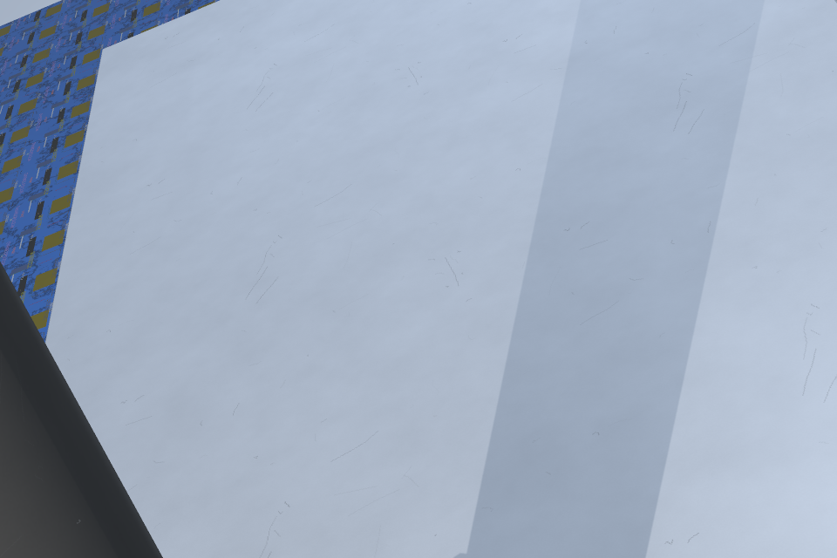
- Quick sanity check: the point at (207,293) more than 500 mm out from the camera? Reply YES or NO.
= YES
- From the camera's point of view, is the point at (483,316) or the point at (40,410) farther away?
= point at (483,316)
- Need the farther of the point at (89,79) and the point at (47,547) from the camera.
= point at (89,79)
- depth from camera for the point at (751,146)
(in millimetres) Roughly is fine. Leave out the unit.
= 1090
